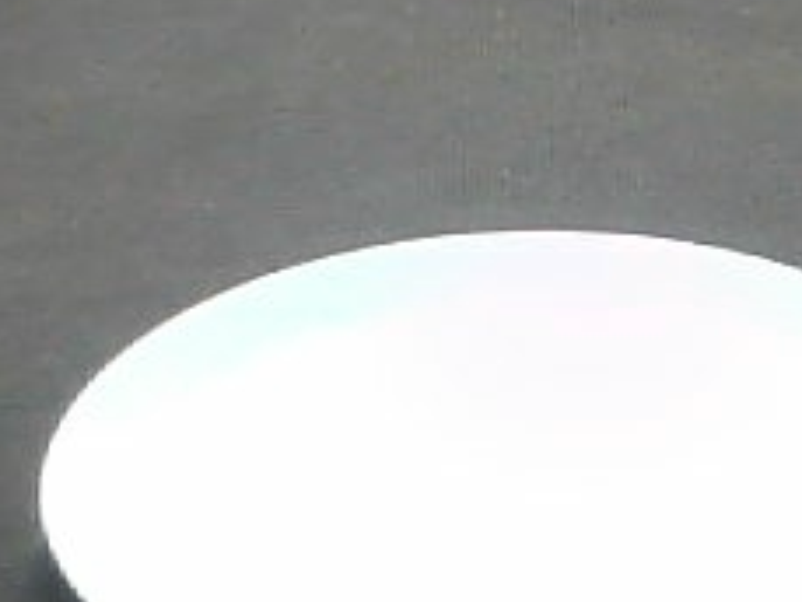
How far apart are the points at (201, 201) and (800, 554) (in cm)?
24.7
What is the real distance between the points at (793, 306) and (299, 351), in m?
0.114
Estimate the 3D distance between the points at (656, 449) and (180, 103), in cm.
28.7
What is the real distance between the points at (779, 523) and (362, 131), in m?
0.260
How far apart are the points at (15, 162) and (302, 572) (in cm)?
26.2
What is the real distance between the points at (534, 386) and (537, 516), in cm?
5.4
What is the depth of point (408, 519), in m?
0.336
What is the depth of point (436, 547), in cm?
32.8
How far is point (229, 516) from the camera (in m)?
0.340
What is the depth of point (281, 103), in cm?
58.3
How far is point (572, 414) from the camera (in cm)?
37.2
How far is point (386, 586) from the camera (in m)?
0.315
